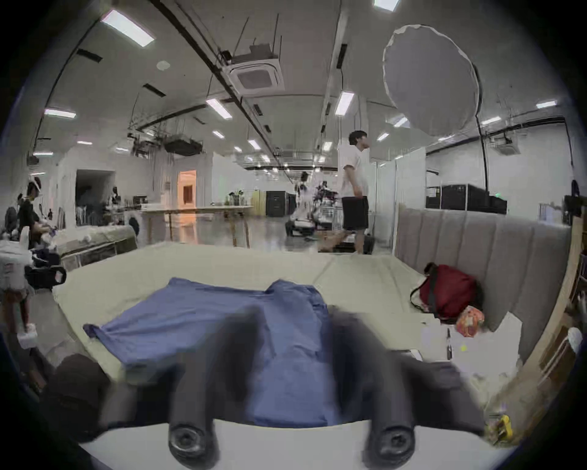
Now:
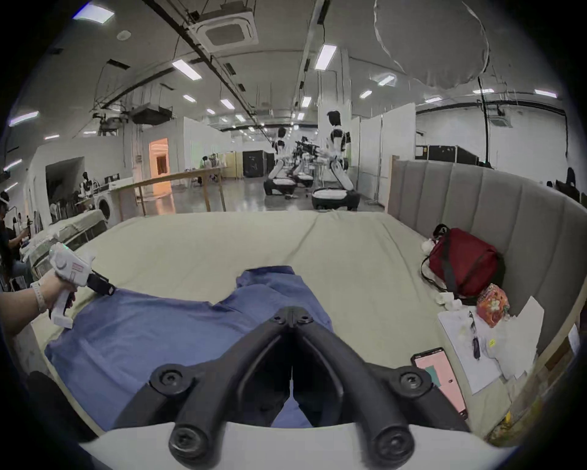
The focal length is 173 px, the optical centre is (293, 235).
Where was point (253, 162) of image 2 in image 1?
[276, 202]
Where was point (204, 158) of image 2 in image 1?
[231, 194]
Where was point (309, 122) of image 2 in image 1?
[330, 165]
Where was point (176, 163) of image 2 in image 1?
[203, 195]
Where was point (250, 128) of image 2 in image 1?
[274, 169]
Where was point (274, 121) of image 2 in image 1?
[296, 163]
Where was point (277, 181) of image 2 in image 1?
[298, 223]
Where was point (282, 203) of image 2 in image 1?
[302, 244]
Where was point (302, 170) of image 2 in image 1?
[322, 213]
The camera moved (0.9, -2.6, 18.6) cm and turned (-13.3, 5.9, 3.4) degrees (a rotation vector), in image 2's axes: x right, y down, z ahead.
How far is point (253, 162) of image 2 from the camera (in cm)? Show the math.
Match in image 1: (276, 202)
Lens distortion: small
Corrected for the turn = (276, 202) rotated by (13.3, -5.9, -3.4) degrees = (252, 158)
Disparity in y = 158 − 162 = -4 px, too small to triangulate
Depth ≈ 754.9 cm
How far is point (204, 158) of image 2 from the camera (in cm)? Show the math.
Match in image 1: (231, 194)
Lens distortion: too large to triangulate
Depth ≈ 589.8 cm
